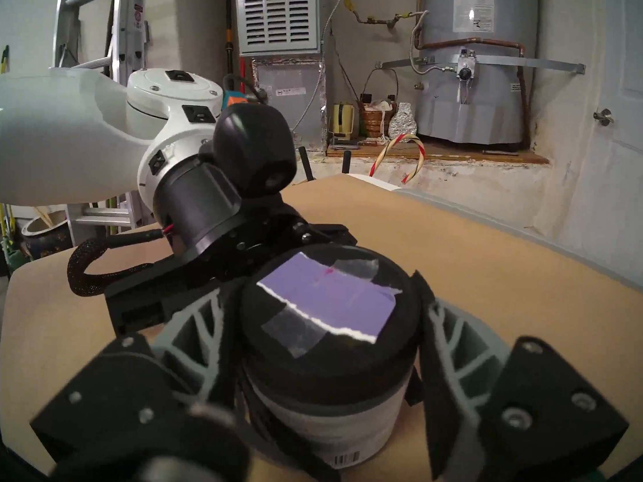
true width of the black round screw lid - 2.3 in
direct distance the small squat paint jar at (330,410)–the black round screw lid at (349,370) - 0.7 in
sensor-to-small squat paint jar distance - 3.1 in
